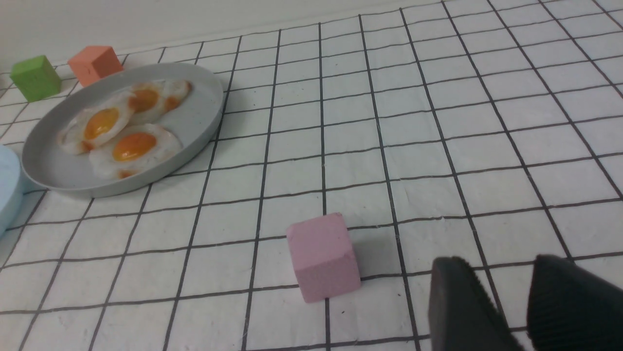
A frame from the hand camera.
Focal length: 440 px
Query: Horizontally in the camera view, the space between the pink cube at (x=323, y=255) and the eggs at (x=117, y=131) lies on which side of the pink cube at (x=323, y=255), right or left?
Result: left
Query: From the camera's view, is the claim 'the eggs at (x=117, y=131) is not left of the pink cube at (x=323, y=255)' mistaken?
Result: yes
